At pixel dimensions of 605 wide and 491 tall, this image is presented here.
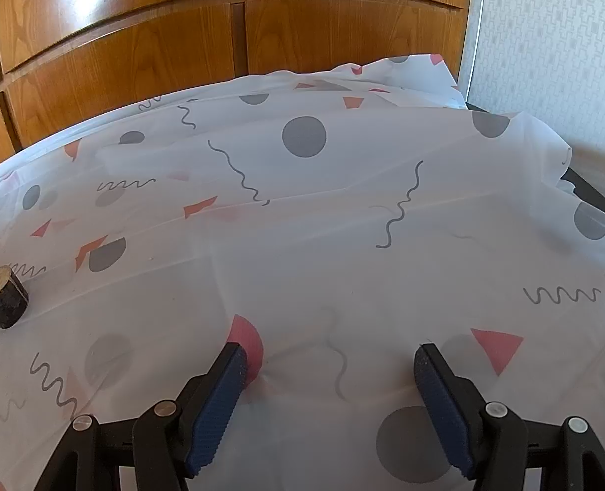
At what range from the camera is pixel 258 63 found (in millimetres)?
373

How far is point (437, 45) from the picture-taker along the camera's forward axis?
0.402 meters

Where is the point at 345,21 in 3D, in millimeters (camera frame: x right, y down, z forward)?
(53, -326, 353)

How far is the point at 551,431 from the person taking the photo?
2.05 inches

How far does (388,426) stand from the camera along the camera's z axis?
3.65 inches

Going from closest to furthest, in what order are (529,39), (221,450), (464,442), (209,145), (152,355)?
(464,442) → (221,450) → (152,355) → (209,145) → (529,39)

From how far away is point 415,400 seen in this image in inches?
3.90

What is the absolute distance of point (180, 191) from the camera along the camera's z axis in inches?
8.48

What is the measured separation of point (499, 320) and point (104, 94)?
493mm

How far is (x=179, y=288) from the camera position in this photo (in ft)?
0.476

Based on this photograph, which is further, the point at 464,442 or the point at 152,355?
the point at 152,355

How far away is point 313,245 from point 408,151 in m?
0.096

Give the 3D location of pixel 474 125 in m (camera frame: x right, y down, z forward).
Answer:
(0.116, -0.085, 0.176)

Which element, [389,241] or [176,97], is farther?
[176,97]

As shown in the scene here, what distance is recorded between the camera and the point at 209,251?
163 millimetres

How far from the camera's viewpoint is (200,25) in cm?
31.2

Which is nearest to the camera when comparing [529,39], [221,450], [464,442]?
[464,442]

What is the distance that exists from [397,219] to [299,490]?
0.148m

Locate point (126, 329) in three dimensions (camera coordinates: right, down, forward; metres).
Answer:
(-0.086, 0.039, 0.127)

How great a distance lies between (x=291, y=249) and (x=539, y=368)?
139 millimetres

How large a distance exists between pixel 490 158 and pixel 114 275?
25.3 centimetres

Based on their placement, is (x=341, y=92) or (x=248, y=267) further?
(x=341, y=92)

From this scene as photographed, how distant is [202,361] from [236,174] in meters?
0.145
